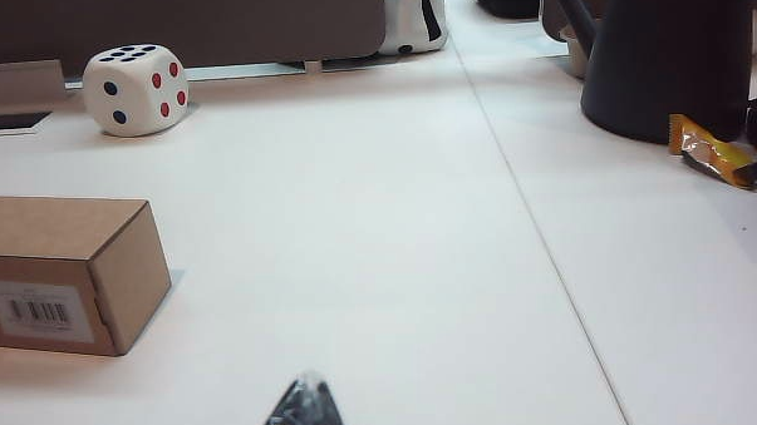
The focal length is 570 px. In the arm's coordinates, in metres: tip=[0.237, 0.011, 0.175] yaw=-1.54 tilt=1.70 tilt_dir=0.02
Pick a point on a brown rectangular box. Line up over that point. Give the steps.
Brown rectangular box: at (58, 275)
Where the gripper would land: below the picture
Error right in the picture ≈ -0.168 m
Error up in the picture ≈ 0.181 m
Picture right, in the arm's axes = (cos(yaw), sin(yaw)) = (cos(-1.54), sin(-1.54)) = (0.031, -1.000)
Picture up, in the arm's axes = (-sin(yaw), cos(yaw)) = (1.000, 0.031)
Move = error right · picture right + error up · picture up = -0.168 · (0.031, -1.000) + 0.181 · (1.000, 0.031) = (0.176, 0.174) m
New position = tip + move = (0.237, 0.011) + (0.176, 0.174) = (0.413, 0.185) m
Distance to move = √(0.176² + 0.174²) = 0.247 m
Lined up before moving (within 0.02 m)? 0.247 ≥ 0.02, so no
